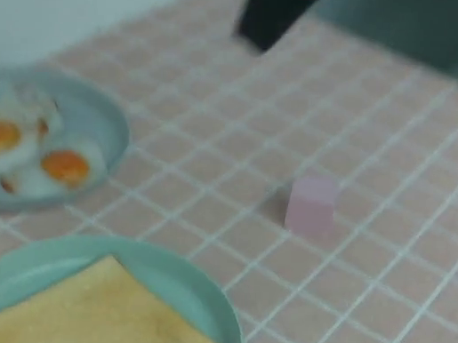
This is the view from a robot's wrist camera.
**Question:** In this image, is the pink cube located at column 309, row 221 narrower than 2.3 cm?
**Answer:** no

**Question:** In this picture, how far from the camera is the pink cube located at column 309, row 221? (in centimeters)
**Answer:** 67.7 cm

